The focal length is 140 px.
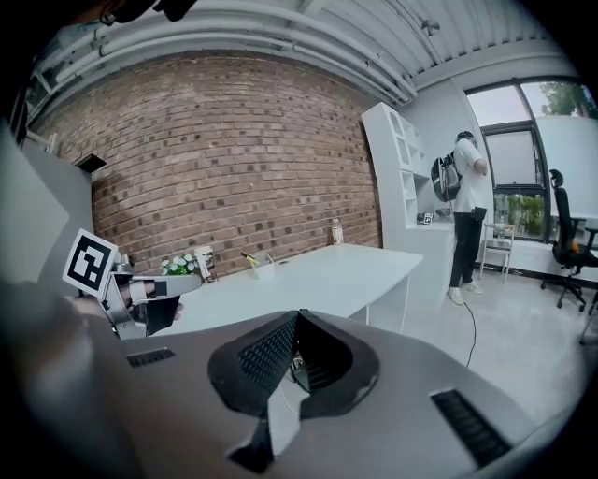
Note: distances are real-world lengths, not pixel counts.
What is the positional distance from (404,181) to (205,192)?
1.467m

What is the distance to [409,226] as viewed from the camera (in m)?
1.045

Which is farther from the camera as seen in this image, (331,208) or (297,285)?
(331,208)

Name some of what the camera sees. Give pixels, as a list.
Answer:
- black swivel chair (568, 245)

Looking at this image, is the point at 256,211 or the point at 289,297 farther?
the point at 256,211

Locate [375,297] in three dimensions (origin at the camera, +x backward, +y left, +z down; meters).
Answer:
(-0.365, -0.217, 0.164)

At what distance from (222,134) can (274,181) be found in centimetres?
42.7

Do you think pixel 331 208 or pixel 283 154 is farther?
pixel 331 208

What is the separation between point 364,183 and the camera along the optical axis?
118.4 centimetres

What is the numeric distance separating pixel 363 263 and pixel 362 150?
1.153 metres

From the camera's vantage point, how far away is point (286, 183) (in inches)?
33.69

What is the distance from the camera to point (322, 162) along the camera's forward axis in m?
0.963

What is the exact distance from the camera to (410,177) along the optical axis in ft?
3.433

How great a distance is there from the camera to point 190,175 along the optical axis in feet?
1.980

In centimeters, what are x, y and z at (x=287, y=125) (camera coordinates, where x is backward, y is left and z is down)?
(-81.4, 8.6, -79.6)

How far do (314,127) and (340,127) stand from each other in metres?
0.300

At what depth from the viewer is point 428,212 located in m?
1.473

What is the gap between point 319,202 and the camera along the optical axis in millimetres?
975
